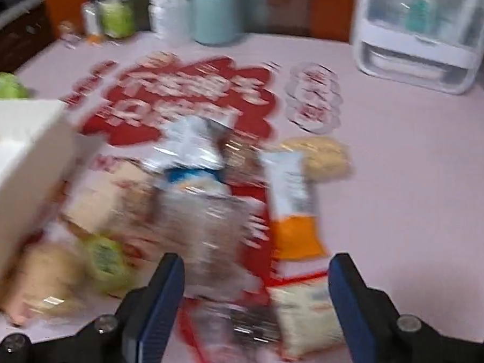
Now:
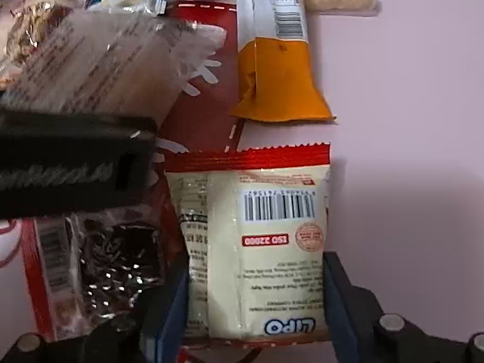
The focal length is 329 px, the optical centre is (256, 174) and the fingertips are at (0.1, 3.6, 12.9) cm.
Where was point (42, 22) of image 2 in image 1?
[147, 197]
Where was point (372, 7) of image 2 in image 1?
[350, 172]
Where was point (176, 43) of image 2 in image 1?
[241, 219]
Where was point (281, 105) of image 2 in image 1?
[299, 250]
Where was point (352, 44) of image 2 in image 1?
[337, 203]
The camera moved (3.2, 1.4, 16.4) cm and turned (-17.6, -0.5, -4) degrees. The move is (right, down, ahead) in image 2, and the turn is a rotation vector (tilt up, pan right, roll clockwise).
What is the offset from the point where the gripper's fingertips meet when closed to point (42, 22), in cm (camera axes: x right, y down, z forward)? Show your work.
Match in image 1: (147, 197)
Lens distortion: too large to triangulate
Depth by eye ≈ 17.3 cm
Right of the camera ≈ -14.7 cm
Down from the camera ≈ -10.5 cm
Offset = (right, down, depth) - fingertips = (-14.7, -10.5, 17.3) - (0.1, 3.6, 12.9) = (-14.8, -14.1, 4.4) cm
Between the fingers? no
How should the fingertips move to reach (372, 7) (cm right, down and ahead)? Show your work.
Match in image 1: (350, 172)
Lens distortion: too large to triangulate
Depth by eye ≈ 21.6 cm
Right of the camera ≈ 8.9 cm
Down from the camera ≈ -12.8 cm
Offset = (right, down, depth) - fingertips = (8.9, -12.8, 21.6) - (0.1, 3.6, 12.9) = (8.8, -16.4, 8.7) cm
Between the fingers? no
